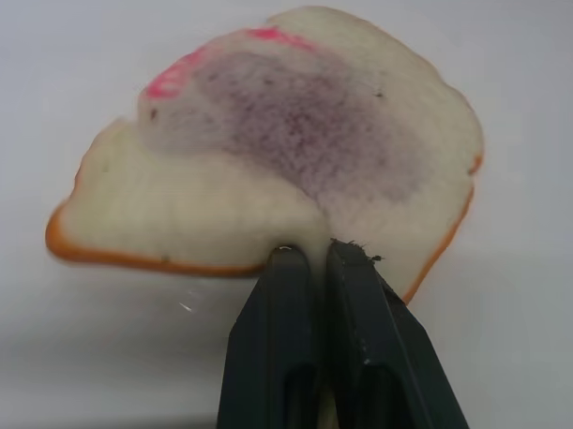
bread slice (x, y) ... (290, 151)
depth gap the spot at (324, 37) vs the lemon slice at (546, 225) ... Not in the image
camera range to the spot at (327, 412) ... 7.2 centimetres
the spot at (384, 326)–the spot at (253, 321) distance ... 2.3 centimetres
